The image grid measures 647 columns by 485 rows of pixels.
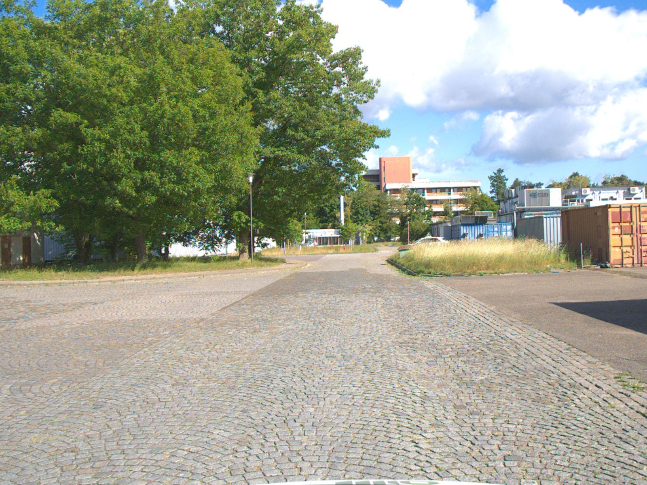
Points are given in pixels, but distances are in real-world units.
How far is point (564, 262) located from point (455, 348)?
20.5 metres

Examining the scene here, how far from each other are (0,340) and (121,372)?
4.38 metres

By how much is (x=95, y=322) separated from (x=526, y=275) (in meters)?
17.0

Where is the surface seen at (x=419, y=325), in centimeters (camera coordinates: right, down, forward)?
(174, 144, 1185)

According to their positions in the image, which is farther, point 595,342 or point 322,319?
point 322,319

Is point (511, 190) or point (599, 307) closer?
point (599, 307)

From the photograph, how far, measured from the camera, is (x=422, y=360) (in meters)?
8.46

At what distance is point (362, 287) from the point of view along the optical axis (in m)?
21.9

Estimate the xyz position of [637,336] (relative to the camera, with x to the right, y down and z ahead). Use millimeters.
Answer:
(4659, 1336, 9488)

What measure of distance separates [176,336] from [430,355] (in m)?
4.51

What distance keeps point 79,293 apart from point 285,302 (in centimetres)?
981

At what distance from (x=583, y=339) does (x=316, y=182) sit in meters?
36.4

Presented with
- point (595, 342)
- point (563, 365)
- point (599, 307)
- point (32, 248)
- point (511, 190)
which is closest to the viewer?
point (563, 365)

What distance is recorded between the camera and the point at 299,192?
144 feet

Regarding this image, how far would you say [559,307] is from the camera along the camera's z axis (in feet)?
45.4

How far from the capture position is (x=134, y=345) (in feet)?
32.8

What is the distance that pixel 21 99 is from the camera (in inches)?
1072

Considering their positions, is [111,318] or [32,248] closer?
[111,318]

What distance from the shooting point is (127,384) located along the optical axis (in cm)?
726

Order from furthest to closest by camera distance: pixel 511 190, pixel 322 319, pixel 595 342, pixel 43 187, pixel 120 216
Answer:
pixel 511 190 → pixel 120 216 → pixel 43 187 → pixel 322 319 → pixel 595 342

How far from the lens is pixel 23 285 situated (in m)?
28.1

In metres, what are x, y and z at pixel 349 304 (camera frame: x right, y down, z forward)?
(0.63, 1.43, 15.68)

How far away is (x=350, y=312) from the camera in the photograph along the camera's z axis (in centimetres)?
1417
